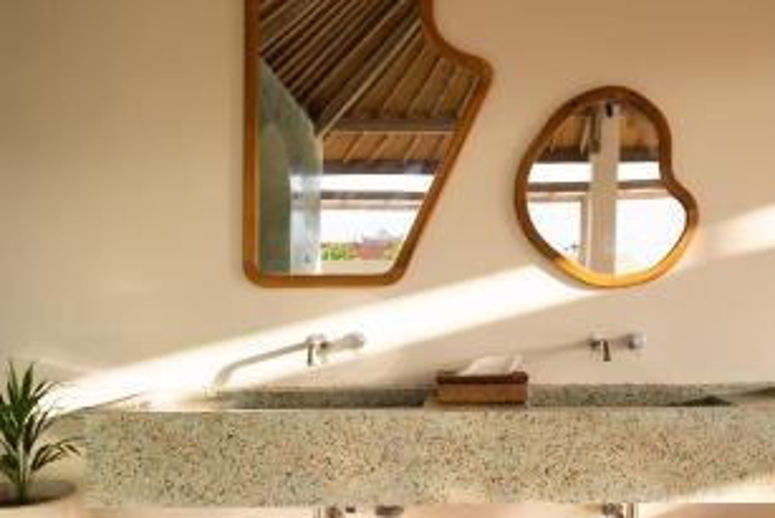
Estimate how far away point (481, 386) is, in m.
2.332
